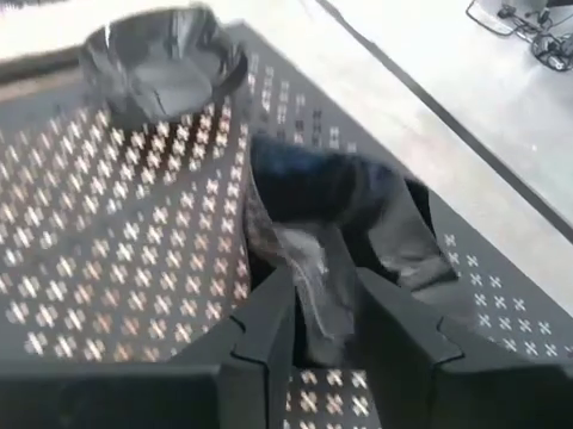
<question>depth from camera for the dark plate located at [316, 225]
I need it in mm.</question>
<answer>Around 197 mm.</answer>
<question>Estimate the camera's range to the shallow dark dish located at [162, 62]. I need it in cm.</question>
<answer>Around 22.9 cm.</answer>
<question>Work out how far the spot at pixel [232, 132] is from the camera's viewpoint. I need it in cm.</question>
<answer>Roughly 23.9 cm from the viewpoint.</answer>
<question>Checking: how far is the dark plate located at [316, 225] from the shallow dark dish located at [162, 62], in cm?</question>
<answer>They're about 13.3 cm apart.</answer>
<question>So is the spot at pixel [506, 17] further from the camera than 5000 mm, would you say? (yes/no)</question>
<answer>no</answer>
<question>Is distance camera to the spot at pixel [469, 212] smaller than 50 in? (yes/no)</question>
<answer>no</answer>
